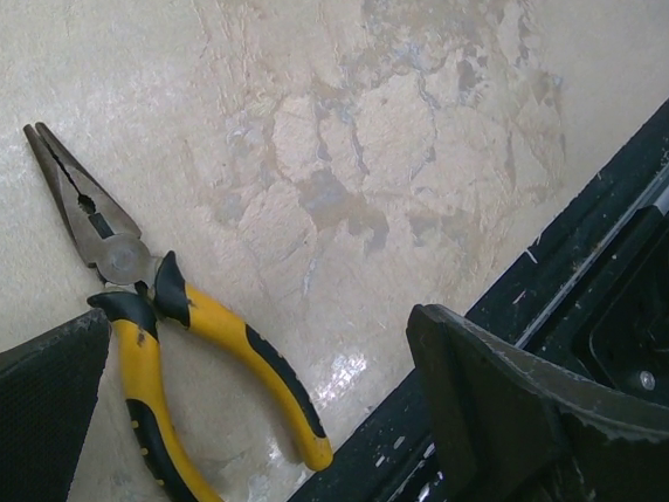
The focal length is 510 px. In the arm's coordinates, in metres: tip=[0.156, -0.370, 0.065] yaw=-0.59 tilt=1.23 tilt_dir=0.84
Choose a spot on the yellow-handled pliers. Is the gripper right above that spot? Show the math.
Yellow-handled pliers: at (146, 293)
Spot straight below the gripper: (233, 333)
Error right in the image: about -0.031 m
Error up in the image: about 0.013 m
Image right, in the arm's axes = (cos(yaw), sin(yaw)) = (cos(-0.59), sin(-0.59)) = (0.831, -0.556)
Image up, in the arm's axes = (-sin(yaw), cos(yaw)) = (0.556, 0.831)
Move = error right * image right + error up * image up = -0.031 * (0.831, -0.556) + 0.013 * (0.556, 0.831) = (-0.019, 0.028) m
Goal = tip + move = (0.156, -0.370) + (-0.019, 0.028) = (0.137, -0.342) m
Distance to move = sqrt((-0.019)^2 + 0.028^2) = 0.034 m
Lined up (within 0.02 m)? 0.034 >= 0.02, so no
